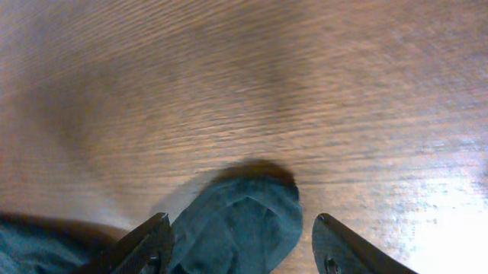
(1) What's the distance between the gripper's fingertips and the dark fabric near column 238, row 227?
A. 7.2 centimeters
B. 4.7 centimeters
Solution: A. 7.2 centimeters
